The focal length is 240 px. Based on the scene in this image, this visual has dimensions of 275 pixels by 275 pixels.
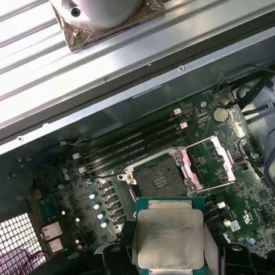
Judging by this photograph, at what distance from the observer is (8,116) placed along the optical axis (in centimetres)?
38.2

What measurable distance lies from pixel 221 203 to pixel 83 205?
185 millimetres

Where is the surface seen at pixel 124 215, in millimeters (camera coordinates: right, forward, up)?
(-17, 328, -107)

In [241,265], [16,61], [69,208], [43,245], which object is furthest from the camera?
[16,61]

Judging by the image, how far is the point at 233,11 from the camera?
357mm

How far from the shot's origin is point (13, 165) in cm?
26.7

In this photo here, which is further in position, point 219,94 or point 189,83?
point 219,94

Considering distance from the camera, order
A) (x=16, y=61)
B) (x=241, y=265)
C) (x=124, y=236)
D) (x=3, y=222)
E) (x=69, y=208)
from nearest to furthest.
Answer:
(x=241, y=265) → (x=124, y=236) → (x=3, y=222) → (x=69, y=208) → (x=16, y=61)

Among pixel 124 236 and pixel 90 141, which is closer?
pixel 124 236

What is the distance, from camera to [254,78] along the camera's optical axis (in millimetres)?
339

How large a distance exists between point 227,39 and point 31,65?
31.4cm

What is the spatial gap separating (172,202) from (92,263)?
0.069m

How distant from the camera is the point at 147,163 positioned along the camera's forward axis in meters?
0.330

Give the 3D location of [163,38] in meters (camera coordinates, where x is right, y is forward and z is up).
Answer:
(0.041, 0.366, 0.152)

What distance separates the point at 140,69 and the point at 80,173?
19.9 centimetres

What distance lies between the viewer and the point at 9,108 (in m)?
0.383

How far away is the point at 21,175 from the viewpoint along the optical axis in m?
0.277

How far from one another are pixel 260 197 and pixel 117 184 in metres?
0.196

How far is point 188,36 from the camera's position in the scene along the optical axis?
0.360 m

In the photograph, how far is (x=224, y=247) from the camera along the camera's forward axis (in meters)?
0.112

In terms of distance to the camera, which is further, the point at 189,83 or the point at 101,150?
the point at 101,150

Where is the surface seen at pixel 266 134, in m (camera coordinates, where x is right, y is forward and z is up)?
(0.186, 0.331, 0.005)

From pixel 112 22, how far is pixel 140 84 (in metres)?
0.212
